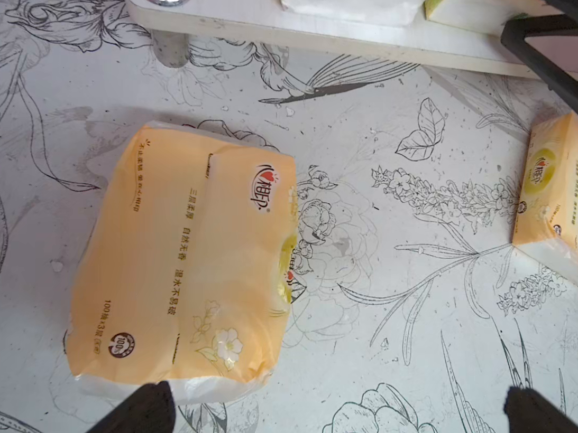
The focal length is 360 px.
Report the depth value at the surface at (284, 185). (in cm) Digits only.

21.5

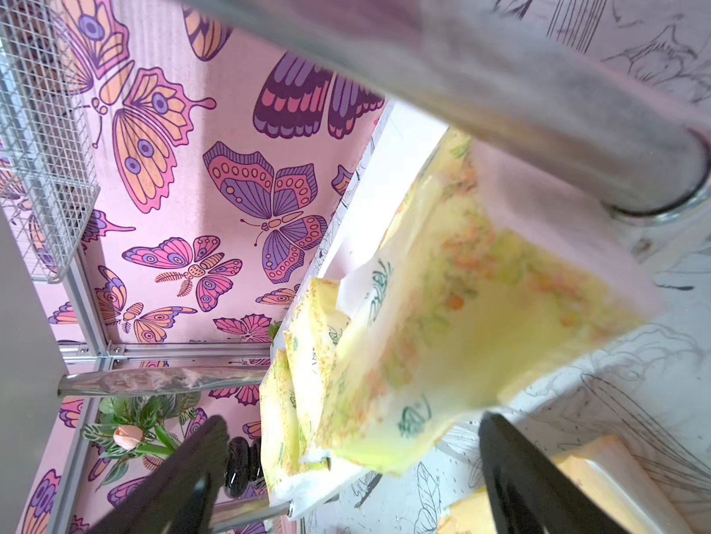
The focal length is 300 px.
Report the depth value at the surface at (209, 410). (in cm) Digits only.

77.6

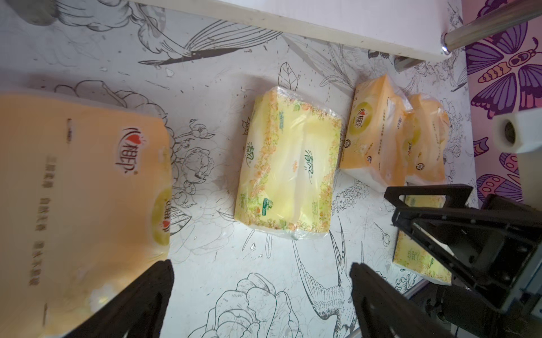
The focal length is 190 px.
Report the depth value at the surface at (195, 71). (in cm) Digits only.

18.2

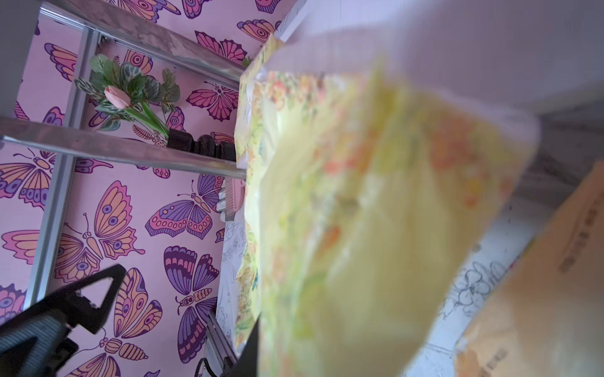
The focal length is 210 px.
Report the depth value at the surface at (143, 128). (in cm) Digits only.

62.1

